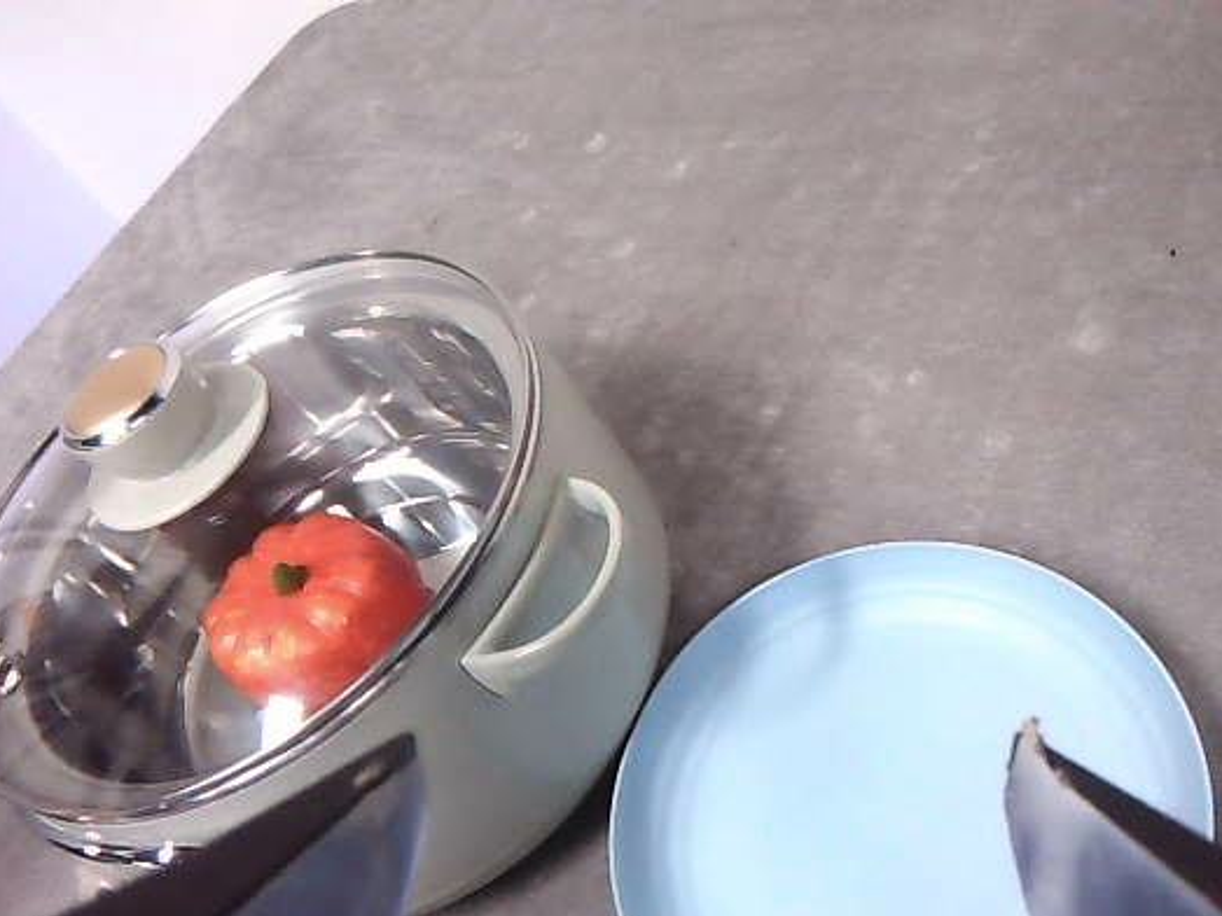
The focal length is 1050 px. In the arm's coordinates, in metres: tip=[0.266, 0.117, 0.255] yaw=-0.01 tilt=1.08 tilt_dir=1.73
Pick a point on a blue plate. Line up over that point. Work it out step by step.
Blue plate: pixel (896, 821)
Where the gripper would land: below the image
Gap right in the image ≈ -0.005 m
Gap up in the image ≈ 0.096 m
Image right, in the arm's axes = (cos(yaw), sin(yaw)) = (cos(-0.01), sin(-0.01)) = (1.000, -0.010)
Image up, in the arm's axes = (-sin(yaw), cos(yaw)) = (0.010, 1.000)
Move = gap right · image right + gap up · image up = -0.005 · (1.000, -0.010) + 0.096 · (0.010, 1.000) = (-0.004, 0.096) m
Goal = tip + move = (0.266, 0.117) + (-0.004, 0.096) = (0.262, 0.213) m
Length of the move = √((-0.004)² + 0.096²) = 0.096 m
Lined up already (within 0.02 m)? 0.096 ≥ 0.02, so no
